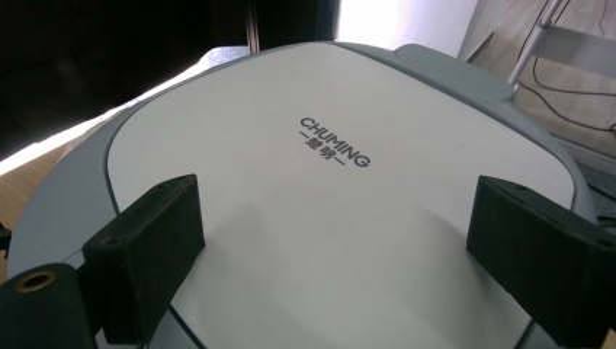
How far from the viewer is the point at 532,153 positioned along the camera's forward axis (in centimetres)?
13.0

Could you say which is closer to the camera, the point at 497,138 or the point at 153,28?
the point at 497,138

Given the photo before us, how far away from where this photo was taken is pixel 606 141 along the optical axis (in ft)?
4.765

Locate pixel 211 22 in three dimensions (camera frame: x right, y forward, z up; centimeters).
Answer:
(-44.9, 147.1, 70.9)

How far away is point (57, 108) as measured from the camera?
112.4 centimetres

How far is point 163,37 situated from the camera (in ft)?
4.314

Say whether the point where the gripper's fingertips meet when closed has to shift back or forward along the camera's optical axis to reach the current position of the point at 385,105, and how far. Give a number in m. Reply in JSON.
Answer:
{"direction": "forward", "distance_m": 0.046}

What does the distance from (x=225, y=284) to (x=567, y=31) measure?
71.87 inches

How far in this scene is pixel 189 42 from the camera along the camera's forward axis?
4.698 ft

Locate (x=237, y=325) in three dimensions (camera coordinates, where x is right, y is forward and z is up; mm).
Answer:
(-20, 88, -42)

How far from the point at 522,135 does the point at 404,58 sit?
0.249 ft

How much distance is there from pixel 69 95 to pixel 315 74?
4.296ft

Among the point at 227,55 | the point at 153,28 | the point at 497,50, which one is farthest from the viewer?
the point at 497,50

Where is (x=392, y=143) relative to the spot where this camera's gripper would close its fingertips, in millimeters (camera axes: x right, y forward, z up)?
(29, 28, 20)

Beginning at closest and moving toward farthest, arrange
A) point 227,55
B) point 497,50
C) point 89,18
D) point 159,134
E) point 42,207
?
point 42,207 < point 159,134 < point 89,18 < point 227,55 < point 497,50

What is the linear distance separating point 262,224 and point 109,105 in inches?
56.56

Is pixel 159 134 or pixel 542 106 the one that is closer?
pixel 159 134

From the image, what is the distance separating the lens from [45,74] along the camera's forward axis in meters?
1.047

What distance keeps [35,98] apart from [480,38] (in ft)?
6.902

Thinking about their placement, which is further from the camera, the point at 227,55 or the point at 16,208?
the point at 227,55

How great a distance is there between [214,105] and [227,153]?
3.2 cm

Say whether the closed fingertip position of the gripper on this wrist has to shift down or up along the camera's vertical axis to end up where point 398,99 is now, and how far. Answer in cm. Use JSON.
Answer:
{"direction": "up", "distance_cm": 4.4}

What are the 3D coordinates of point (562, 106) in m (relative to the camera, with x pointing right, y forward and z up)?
(1.334, 1.635, 0.350)

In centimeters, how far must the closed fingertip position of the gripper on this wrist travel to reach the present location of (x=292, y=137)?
4.0

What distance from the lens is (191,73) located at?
1.511 meters

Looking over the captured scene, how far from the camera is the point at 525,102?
1.656 metres

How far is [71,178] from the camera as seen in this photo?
122 mm
